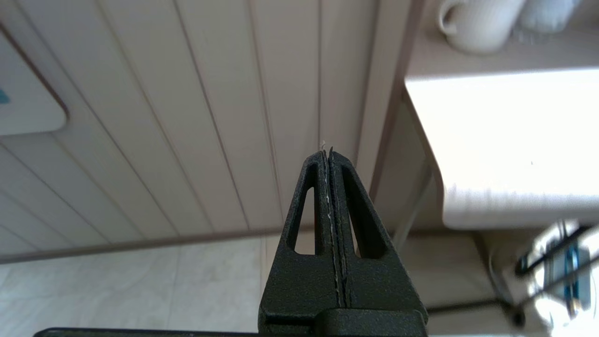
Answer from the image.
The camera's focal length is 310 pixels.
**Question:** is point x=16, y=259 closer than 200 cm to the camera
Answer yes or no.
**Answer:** Yes.

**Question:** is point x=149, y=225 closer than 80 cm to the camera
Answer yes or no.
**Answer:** No.

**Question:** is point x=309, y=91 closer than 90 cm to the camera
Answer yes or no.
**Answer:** Yes.

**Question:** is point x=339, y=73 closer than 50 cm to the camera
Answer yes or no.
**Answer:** No.

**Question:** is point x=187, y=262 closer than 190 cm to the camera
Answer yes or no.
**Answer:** Yes.

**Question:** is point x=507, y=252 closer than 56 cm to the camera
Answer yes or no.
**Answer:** No.

